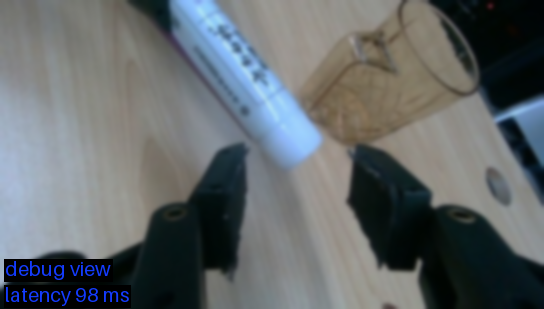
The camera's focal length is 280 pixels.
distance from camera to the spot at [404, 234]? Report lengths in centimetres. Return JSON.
{"result_cm": 7.4}
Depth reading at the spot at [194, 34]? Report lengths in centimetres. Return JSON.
{"result_cm": 12.2}
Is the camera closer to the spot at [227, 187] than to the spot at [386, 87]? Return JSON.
{"result": true}
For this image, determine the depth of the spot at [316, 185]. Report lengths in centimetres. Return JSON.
{"result_cm": 22.2}
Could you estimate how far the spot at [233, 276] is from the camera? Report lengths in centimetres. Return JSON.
{"result_cm": 16.4}
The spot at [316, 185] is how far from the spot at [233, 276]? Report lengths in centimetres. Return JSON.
{"result_cm": 9.5}
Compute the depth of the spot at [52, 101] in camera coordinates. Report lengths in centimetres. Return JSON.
{"result_cm": 15.9}
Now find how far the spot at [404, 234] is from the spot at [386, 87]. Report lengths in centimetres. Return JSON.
{"result_cm": 13.5}
